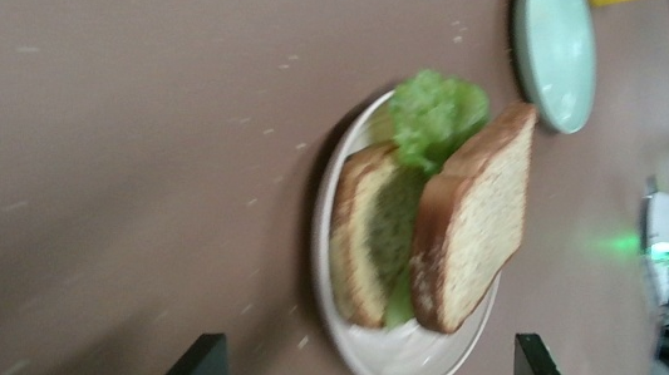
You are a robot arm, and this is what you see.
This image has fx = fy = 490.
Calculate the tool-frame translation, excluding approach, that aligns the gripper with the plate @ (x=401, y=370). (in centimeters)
0.9cm right, then 9.2cm down.
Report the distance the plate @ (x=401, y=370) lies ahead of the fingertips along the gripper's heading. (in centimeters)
15.1cm forward.
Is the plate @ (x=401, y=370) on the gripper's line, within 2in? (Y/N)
N
